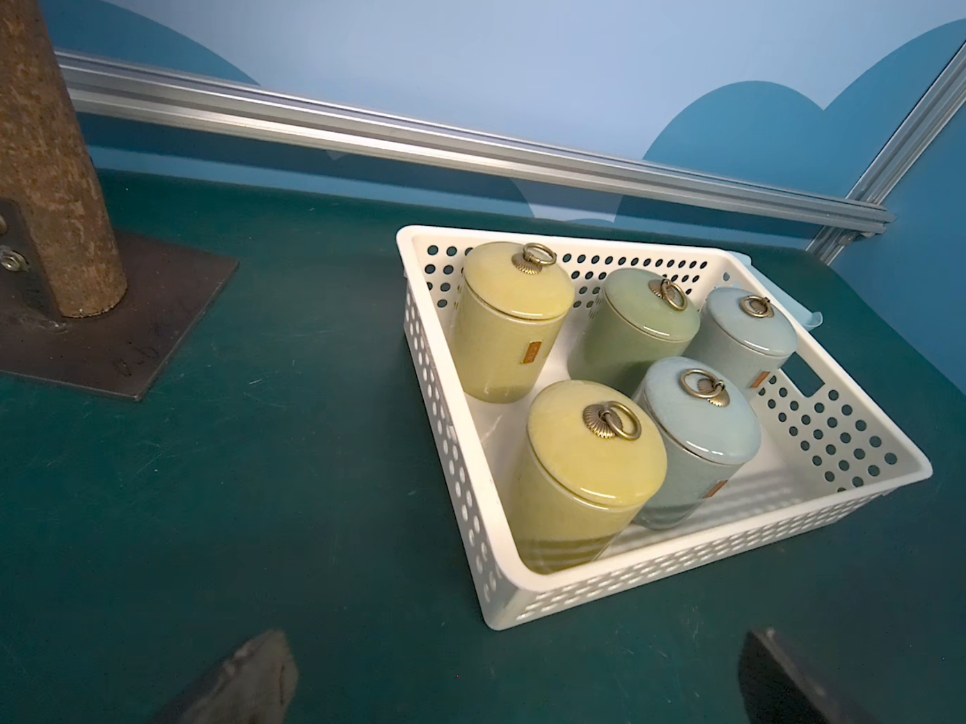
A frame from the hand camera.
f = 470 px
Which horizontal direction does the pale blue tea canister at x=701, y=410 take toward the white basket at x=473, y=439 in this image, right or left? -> left
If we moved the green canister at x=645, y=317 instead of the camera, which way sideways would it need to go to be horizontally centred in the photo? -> left
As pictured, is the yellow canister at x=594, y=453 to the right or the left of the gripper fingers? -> right
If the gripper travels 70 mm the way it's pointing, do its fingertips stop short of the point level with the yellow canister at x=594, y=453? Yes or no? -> yes
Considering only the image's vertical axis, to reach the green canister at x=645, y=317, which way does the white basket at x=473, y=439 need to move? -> up
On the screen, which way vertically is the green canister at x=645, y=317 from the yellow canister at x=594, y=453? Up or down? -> up
